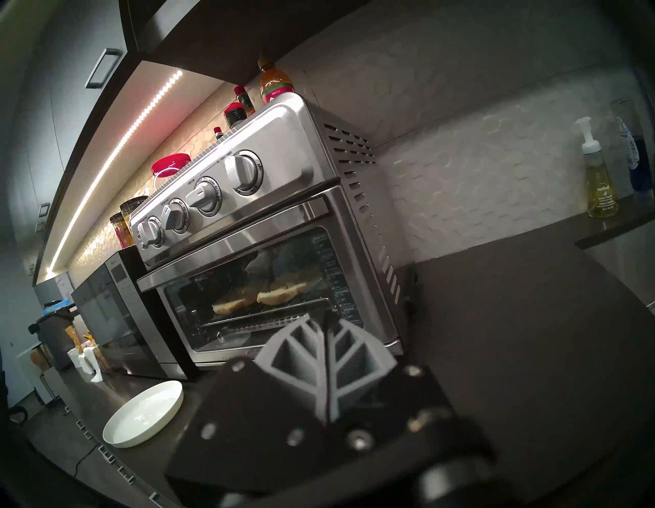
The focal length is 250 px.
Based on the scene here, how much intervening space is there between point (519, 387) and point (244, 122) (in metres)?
0.391

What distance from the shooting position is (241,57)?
0.511 meters

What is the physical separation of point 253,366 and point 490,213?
1.968 feet

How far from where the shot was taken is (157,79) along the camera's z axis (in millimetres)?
473

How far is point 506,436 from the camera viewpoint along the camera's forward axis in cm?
16.4

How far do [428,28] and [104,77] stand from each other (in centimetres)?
67.3

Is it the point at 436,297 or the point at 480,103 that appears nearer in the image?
the point at 436,297

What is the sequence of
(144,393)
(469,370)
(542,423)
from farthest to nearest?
(144,393)
(469,370)
(542,423)

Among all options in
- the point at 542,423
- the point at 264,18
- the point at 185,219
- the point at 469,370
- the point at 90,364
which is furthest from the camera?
the point at 90,364

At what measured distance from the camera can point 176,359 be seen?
0.458m

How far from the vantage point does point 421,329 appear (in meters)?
0.362

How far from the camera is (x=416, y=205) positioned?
57.7 centimetres

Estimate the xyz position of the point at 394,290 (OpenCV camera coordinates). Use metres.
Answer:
(0.092, 0.054, 0.321)

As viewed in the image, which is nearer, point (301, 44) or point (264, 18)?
point (264, 18)

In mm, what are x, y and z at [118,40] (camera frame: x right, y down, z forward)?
(-375, -378, 328)

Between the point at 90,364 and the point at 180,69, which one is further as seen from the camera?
the point at 90,364

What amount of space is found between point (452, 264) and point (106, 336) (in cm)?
92.8

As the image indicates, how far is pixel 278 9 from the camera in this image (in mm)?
403

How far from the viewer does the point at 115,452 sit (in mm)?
304

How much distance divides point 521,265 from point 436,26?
0.517 meters

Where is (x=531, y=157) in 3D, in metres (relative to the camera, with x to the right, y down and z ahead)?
(0.436, -0.190, 0.457)

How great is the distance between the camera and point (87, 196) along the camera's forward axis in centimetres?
80.5

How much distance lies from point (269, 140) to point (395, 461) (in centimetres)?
26.5
